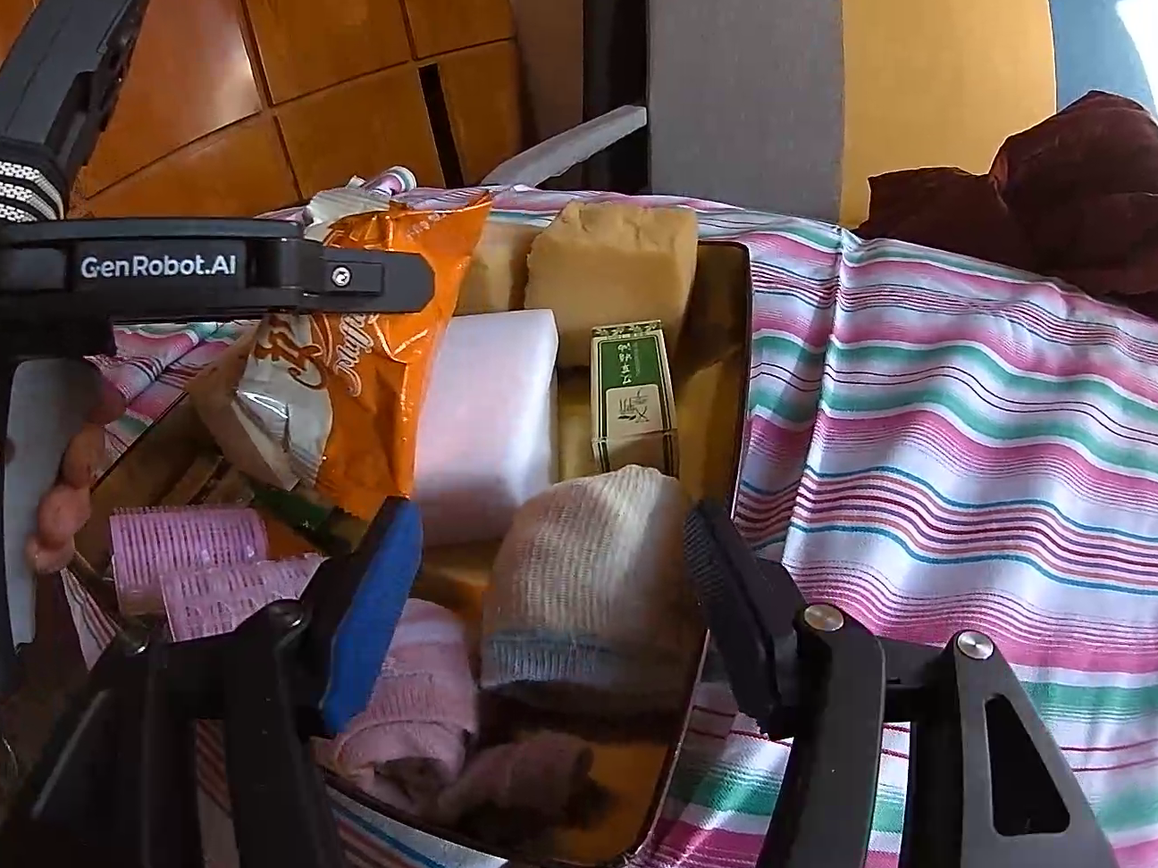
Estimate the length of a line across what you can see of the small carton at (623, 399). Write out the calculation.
True size ≈ 3.0 cm
Edge pixels: (591, 400), (671, 398)
Size in the image = √((671 − 591)² + (400 − 398)²) = 80 px
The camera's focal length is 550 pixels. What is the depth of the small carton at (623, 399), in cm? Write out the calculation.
Distance from the camera = focal length × true size / size in the image = 550 × 3.0 / 80 = 20.6 cm
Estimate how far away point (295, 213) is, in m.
0.693
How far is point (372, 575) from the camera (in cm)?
8.8
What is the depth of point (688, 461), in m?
0.224
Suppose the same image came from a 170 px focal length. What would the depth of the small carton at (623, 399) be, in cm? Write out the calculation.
Distance from the camera = focal length × true size / size in the image = 170 × 3.0 / 80 = 6.4 cm
